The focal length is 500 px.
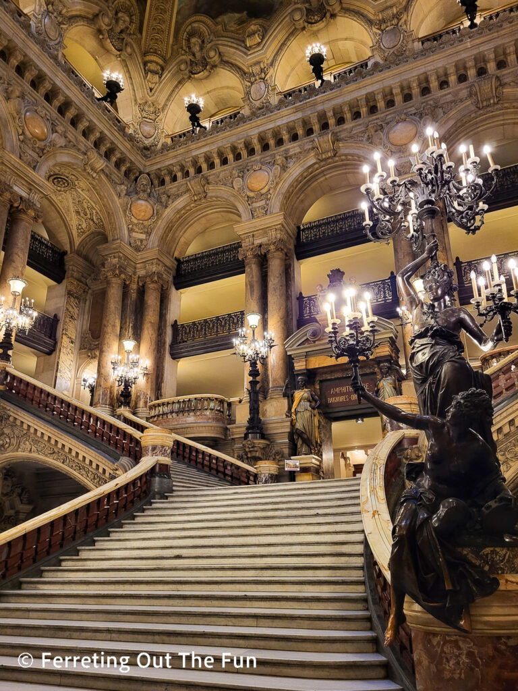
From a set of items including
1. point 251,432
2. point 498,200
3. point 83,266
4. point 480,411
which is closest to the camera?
point 480,411

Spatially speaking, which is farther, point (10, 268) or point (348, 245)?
point (348, 245)

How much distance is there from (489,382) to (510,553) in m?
1.30

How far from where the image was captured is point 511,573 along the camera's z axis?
2.18 metres

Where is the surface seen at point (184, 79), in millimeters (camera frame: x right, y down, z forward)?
(-2936, -10454, 19609)

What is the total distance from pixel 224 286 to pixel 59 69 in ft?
30.5

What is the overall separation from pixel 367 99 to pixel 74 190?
10257 mm

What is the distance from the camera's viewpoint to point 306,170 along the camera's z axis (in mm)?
15898

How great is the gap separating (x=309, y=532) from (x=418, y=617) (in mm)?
3435

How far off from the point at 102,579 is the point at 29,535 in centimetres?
135

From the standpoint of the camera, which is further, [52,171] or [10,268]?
[52,171]

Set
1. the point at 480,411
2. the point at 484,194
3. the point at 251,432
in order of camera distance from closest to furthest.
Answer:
the point at 480,411 → the point at 484,194 → the point at 251,432

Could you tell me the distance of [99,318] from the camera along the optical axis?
18.8 m

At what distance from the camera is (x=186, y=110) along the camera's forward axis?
1881 centimetres

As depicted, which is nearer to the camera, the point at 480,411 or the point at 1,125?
the point at 480,411

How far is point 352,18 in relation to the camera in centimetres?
1709

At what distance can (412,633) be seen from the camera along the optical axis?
2.51 metres

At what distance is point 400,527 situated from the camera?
7.62ft

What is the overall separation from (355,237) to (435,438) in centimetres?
1422

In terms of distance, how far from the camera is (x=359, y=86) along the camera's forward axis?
595 inches

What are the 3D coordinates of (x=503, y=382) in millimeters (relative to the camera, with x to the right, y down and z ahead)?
(4117, 619, 8383)

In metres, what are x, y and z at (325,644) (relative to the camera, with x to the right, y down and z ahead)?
(0.48, 2.15, 3.59)

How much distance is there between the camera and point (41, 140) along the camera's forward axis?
569 inches
